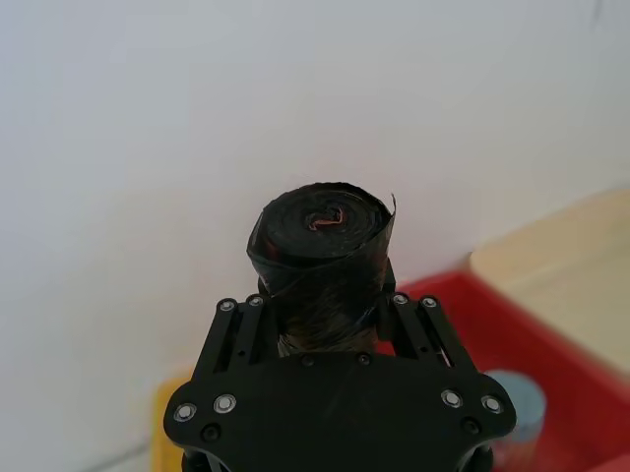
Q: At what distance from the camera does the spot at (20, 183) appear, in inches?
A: 10.3
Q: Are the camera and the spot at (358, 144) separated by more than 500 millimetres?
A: no
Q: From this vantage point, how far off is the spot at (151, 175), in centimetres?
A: 29.9
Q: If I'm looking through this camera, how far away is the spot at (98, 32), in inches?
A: 10.0
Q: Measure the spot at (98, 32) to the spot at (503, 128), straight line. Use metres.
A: 0.408
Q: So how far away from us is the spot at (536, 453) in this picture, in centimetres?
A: 32.5
